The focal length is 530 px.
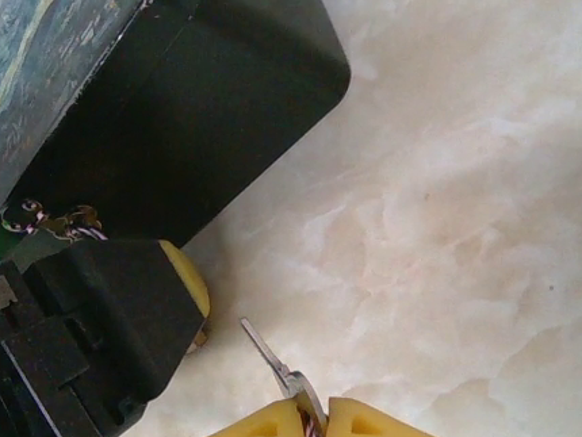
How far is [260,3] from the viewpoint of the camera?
0.177 metres

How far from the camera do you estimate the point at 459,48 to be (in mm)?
175

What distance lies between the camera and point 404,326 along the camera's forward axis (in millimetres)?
166

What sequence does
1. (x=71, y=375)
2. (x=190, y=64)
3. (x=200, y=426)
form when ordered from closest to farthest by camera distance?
(x=71, y=375), (x=190, y=64), (x=200, y=426)

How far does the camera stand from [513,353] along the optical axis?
139 millimetres

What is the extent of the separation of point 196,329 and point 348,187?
3.07 inches

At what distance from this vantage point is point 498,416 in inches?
5.46

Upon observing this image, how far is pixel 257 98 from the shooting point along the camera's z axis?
0.642ft

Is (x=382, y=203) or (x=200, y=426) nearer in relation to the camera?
(x=382, y=203)

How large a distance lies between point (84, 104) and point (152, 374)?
0.092 metres

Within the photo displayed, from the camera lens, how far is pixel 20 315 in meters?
0.155

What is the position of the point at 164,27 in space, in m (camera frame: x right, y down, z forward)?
(-0.038, -0.057, 0.161)

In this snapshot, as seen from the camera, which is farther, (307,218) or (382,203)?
(307,218)

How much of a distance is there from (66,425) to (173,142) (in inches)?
4.08

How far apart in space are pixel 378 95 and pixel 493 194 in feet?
0.206

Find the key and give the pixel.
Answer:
[268, 360]

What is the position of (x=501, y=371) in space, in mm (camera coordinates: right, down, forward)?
(57, 41, 141)

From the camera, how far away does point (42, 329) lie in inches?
5.98
